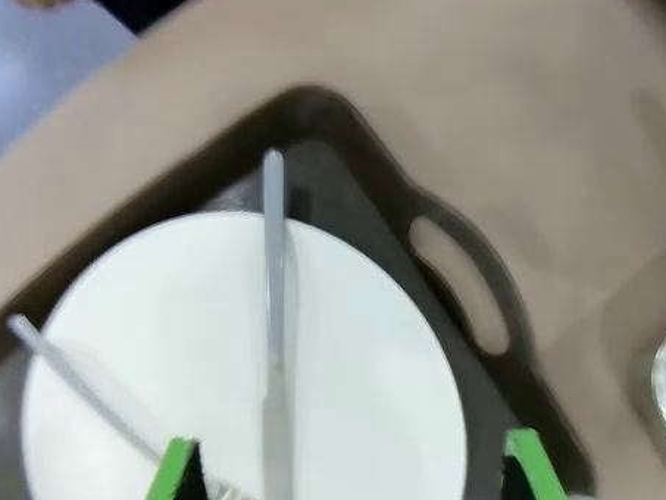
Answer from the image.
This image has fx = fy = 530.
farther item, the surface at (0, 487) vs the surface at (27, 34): surface at (27, 34)
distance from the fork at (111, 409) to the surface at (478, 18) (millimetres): 334
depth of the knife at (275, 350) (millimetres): 274
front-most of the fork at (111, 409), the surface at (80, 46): fork at (111, 409)
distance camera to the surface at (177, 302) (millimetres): 286
